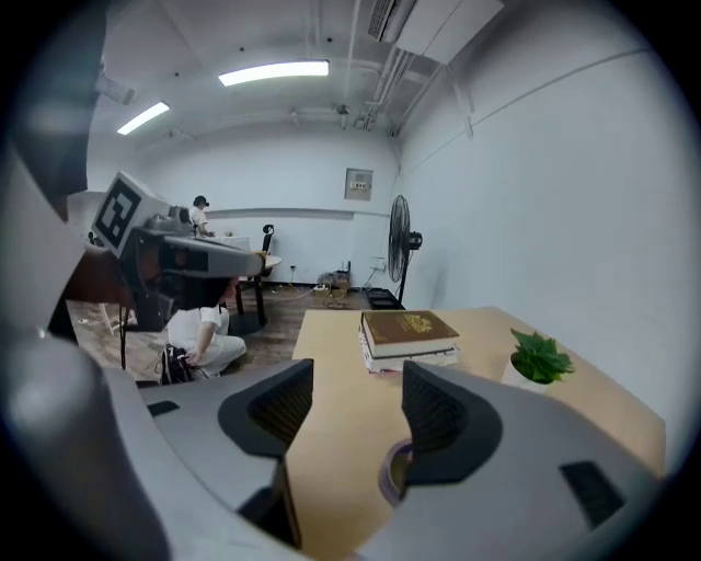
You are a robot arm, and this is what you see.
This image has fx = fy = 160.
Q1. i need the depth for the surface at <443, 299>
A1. 4.8 ft.

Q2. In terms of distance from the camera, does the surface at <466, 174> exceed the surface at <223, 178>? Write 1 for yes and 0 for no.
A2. 0

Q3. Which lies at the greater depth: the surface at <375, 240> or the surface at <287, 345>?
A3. The surface at <375, 240>.

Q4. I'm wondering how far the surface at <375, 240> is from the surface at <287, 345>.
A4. 7.1 ft.

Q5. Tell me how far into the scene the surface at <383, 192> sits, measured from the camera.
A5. 8.4 ft.

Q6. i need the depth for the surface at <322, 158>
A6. 7.6 ft.

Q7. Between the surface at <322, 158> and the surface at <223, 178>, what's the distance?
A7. 5.8 ft.

